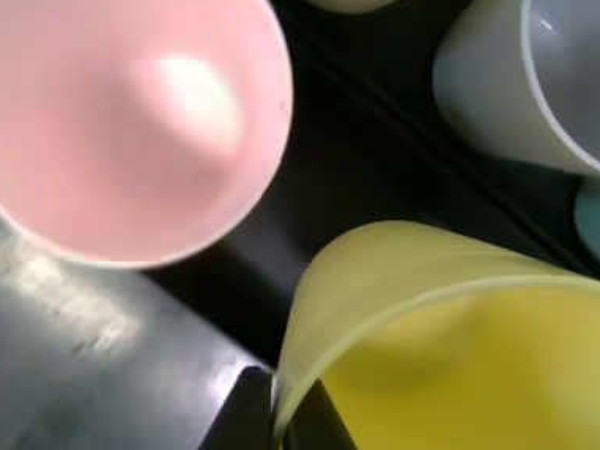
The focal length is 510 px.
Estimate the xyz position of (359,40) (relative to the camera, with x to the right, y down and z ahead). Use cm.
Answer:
(2.3, -7.2, 20.4)

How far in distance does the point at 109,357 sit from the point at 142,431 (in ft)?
0.113

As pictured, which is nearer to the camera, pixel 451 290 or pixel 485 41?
pixel 451 290

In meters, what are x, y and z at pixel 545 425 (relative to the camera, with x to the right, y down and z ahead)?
(0.057, 0.047, 0.123)

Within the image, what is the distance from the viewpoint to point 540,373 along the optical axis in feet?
0.418

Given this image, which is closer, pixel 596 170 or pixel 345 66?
pixel 596 170

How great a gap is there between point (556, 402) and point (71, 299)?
0.168 metres

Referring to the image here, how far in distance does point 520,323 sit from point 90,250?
10.8cm

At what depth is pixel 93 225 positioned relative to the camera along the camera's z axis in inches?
4.89

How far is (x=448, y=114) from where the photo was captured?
196 millimetres

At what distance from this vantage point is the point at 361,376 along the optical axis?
154 mm

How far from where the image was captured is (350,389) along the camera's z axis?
0.494 ft

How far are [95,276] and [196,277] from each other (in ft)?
0.132

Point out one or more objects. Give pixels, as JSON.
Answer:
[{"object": "pink cup", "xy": [117, 109]}]

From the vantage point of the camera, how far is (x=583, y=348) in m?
0.113

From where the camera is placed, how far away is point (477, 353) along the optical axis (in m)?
0.151

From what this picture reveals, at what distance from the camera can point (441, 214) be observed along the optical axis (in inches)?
8.42

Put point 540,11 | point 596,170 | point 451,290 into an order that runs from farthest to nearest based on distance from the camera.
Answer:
point 540,11
point 596,170
point 451,290
